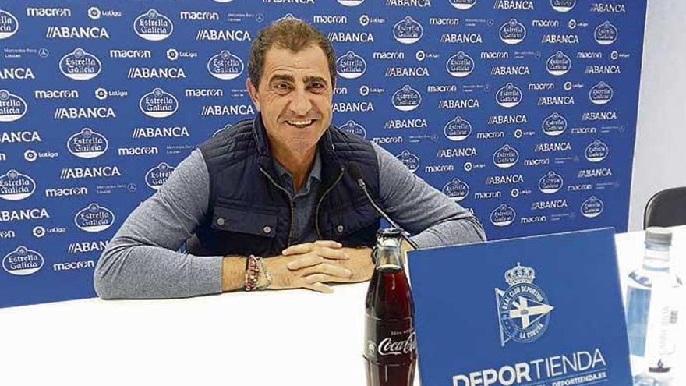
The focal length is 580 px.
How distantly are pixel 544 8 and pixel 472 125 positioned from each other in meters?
0.72

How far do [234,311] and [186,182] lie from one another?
0.43m

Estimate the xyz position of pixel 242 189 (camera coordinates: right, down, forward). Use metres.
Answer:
(-0.25, -0.01, 1.45)

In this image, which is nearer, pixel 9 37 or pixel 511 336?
pixel 511 336

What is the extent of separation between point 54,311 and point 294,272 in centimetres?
47

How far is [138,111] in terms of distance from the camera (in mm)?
2430

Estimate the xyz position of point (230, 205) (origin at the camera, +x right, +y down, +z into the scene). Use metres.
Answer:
(-0.28, 0.03, 1.45)

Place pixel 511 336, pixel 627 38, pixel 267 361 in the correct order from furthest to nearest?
pixel 627 38 > pixel 267 361 > pixel 511 336

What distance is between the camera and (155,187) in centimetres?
252

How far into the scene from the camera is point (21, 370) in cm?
88

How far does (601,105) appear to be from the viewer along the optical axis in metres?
3.27

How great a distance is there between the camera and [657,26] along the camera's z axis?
3189mm

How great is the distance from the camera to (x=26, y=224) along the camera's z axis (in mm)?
2354

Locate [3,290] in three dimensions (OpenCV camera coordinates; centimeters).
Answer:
(-140, 40, 238)

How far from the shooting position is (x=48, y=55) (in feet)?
7.42

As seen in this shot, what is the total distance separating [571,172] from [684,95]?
70 centimetres

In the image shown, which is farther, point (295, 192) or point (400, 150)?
point (400, 150)

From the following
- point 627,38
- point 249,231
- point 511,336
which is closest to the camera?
point 511,336

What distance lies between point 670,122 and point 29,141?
3192 mm

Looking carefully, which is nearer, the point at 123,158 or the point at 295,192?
the point at 295,192

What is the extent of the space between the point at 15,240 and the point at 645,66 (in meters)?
3.31

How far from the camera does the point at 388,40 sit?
2744 millimetres

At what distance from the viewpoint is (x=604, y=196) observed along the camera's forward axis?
3383mm
